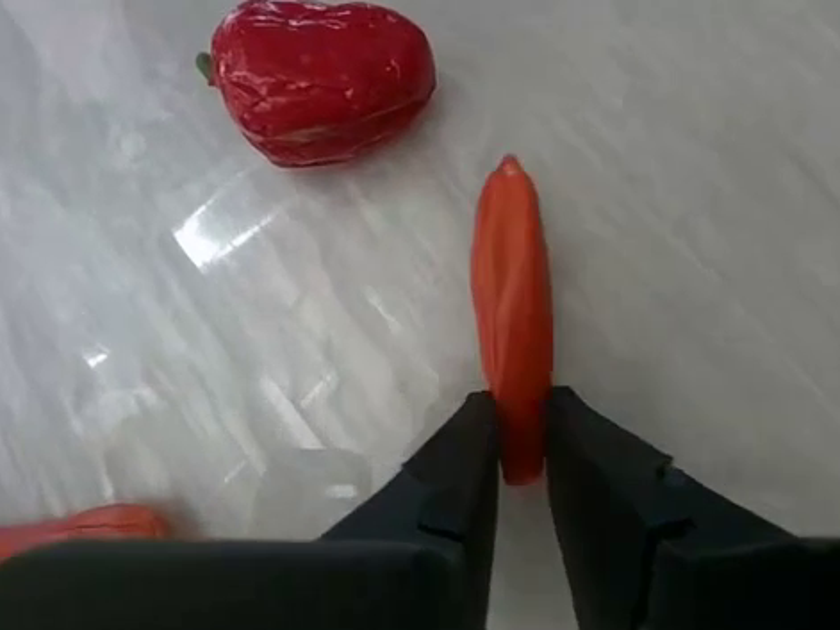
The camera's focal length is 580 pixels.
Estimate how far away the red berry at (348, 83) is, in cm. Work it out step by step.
True size ≈ 3.9 cm
Opposite edges: (209, 83), (436, 83)
Size in the image = 436 - 209 = 227 px
Depth = focal length × true size / size in the image = 580 × 3.9 / 227 = 10.0 cm
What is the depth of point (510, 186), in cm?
10.1
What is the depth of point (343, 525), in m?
0.06
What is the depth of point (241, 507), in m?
0.11
